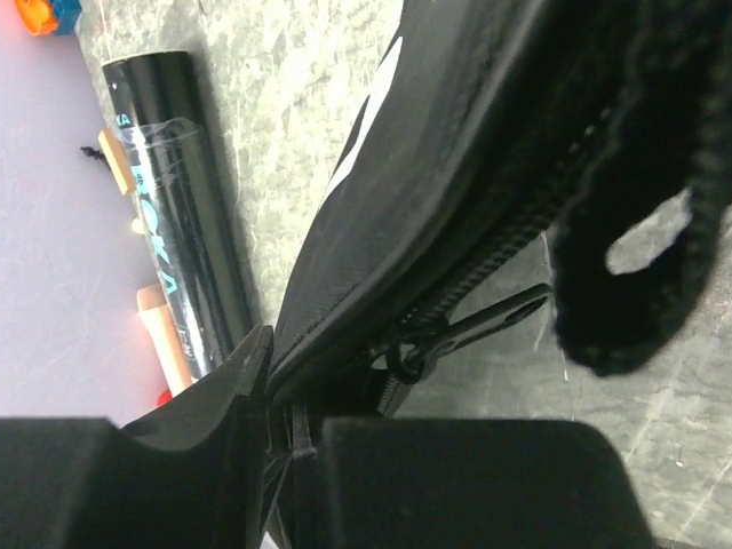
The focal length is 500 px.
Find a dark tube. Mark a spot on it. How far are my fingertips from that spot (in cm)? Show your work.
Where the fingertips would meet: pixel (281, 334), depth ≈ 14.9 cm
Dark tube: pixel (151, 80), depth ≈ 36.5 cm
Ahead = object depth − fingertip depth = 36.5 − 14.9 = 21.6 cm
Right of the fingertips ≈ -10.4 cm
Down from the fingertips ≈ -16.0 cm
Total distance = √(ahead² + right² + down²) = √(21.6² + (-10.4)² + (-16.0)²) = 28.8 cm
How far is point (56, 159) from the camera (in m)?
0.607
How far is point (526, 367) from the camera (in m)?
0.252
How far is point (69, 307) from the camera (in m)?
0.617
